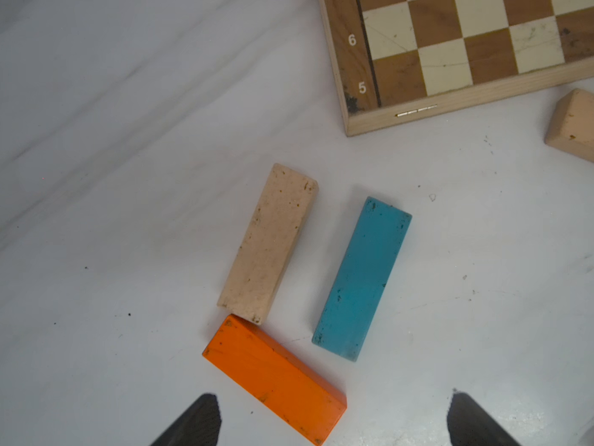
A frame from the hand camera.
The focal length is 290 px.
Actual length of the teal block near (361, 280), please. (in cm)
Roughly 9 centimeters.
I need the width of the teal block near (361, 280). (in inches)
Approximately 1 inch.
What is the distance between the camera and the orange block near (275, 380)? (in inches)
Depth: 7 inches.
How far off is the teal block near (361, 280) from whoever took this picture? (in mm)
Roughly 172 millimeters from the viewpoint.
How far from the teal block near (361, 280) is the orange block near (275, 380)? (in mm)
Best guess: 76 millimeters.
